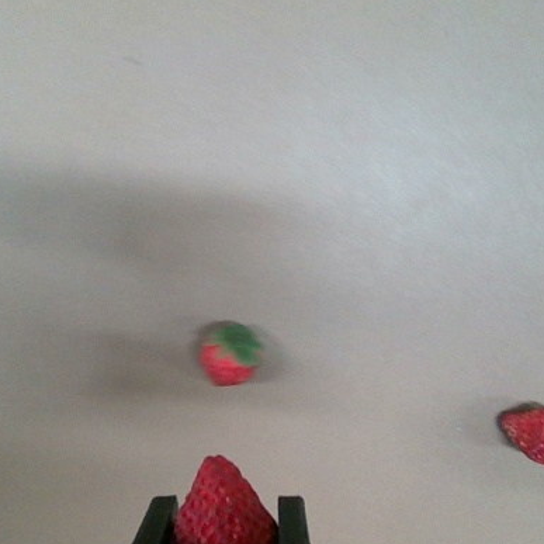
> For my lab report, what is the width of the small red strawberry at pixel x=229, y=349? Report lengths in m. Roughly is fine.
0.03 m
